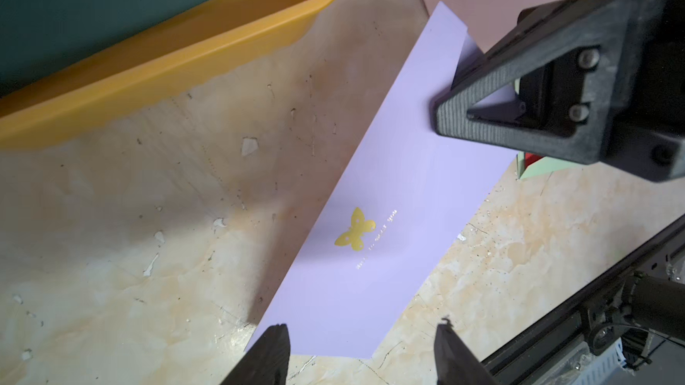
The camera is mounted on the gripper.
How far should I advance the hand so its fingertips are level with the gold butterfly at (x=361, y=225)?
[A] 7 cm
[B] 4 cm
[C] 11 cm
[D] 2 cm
A
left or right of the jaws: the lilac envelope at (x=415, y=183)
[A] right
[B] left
A
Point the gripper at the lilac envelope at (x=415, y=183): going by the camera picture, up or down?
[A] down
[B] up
B
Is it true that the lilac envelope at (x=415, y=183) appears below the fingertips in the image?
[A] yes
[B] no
B
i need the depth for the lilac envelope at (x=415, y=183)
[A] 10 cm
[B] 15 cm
B
